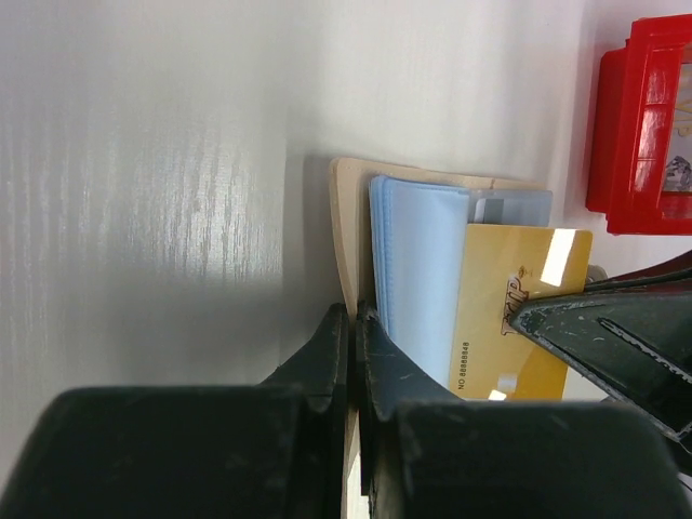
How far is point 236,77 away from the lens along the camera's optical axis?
0.113 m

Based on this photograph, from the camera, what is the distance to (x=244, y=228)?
0.122m

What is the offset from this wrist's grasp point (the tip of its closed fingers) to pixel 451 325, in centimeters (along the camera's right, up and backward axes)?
(3.9, -0.7, -2.2)

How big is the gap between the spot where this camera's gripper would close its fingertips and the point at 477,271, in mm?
61

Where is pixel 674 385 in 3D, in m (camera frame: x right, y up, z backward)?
(0.136, -0.053, -0.176)

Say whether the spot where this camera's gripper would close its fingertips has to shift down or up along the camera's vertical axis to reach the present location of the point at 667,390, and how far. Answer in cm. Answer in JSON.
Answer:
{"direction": "down", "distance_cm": 3.6}

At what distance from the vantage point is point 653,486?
2.9 cm

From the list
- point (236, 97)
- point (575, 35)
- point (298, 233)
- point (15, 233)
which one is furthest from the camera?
point (575, 35)

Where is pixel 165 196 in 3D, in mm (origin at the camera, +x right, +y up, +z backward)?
(-47, 16, -106)

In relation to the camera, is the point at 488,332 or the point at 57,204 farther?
the point at 488,332

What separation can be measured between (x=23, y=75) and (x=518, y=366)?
0.634 feet

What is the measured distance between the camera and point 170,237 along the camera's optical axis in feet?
0.356

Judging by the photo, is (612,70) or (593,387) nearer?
(612,70)

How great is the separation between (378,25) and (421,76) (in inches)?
1.05

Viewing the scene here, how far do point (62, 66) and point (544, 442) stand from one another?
0.357 ft

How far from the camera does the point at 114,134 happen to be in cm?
9.6

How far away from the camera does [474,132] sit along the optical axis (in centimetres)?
18.8

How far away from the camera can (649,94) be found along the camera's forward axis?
234mm

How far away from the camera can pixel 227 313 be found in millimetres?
123

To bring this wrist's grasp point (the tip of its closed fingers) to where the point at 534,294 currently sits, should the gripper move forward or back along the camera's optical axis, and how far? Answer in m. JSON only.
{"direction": "forward", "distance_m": 0.034}

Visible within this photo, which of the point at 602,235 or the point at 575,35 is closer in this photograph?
the point at 575,35

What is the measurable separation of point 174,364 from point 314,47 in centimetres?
10.1

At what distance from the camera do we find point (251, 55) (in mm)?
115

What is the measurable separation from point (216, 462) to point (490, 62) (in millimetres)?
201

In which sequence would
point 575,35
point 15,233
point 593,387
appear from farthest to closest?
point 593,387 → point 575,35 → point 15,233

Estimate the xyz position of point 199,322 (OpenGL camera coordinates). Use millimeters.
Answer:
(-43, -17, -118)

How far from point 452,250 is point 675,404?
116mm
